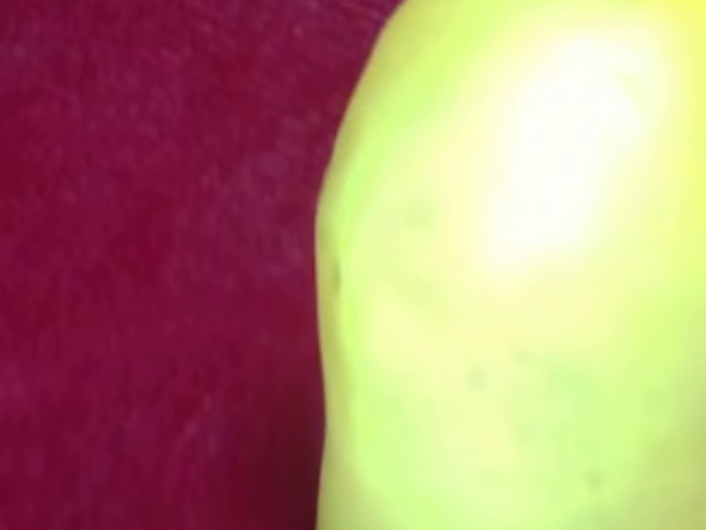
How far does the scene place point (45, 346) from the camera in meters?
0.22

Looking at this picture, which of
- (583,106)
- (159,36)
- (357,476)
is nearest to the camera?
(583,106)

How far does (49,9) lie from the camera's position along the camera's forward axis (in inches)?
7.79

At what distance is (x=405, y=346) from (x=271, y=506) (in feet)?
0.26

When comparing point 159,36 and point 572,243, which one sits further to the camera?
point 159,36

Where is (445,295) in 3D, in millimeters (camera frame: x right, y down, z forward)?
(10, 3, 147)

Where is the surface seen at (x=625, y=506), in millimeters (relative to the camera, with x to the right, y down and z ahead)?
(30, 27, 153)

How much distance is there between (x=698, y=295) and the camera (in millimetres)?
144

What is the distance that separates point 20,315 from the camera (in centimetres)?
21.6

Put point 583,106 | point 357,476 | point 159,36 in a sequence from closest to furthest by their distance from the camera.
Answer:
point 583,106 < point 357,476 < point 159,36

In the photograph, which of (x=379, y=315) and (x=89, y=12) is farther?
(x=89, y=12)

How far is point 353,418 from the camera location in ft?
0.53

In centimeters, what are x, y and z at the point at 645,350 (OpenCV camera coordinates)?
(3.1, 0.9, 14.5)

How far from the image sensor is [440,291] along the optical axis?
14.7cm

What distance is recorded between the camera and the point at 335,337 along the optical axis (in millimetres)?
160

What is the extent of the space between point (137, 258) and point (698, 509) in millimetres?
95

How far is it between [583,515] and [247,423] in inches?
3.05

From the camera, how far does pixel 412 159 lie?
0.477 ft

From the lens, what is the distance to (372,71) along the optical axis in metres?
0.16

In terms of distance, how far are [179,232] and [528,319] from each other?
79 millimetres

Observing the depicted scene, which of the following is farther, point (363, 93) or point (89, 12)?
point (89, 12)

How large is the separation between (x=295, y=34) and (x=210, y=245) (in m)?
0.04
